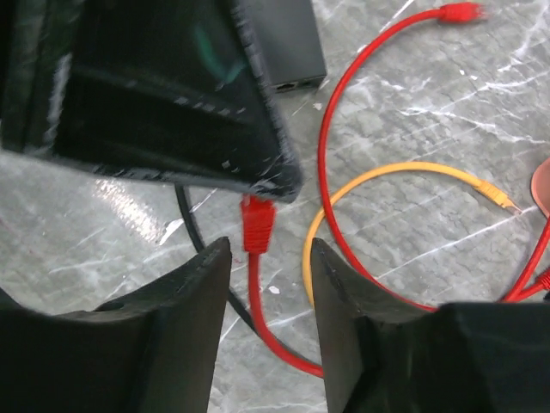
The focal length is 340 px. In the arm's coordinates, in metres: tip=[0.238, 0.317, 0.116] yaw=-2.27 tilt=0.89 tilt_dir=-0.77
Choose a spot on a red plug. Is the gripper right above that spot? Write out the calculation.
Red plug: pixel (259, 211)
Going straight down, the gripper lands at: (269, 246)
Error right in the picture ≈ -0.005 m
Error up in the picture ≈ 0.015 m
Picture right, in the arm's axes = (cos(yaw), sin(yaw)) = (cos(-2.27), sin(-2.27)) = (-0.644, -0.765)
Picture up, in the arm's axes = (-sin(yaw), cos(yaw)) = (0.765, -0.644)
Move = error right * picture right + error up * picture up = -0.005 * (-0.644, -0.765) + 0.015 * (0.765, -0.644) = (0.015, -0.006) m
Goal = tip + move = (0.238, 0.317) + (0.015, -0.006) = (0.253, 0.311) m
Distance to move = sqrt(0.015^2 + (-0.006)^2) = 0.016 m
Lined up (within 0.02 m)? 0.016 < 0.02, so yes
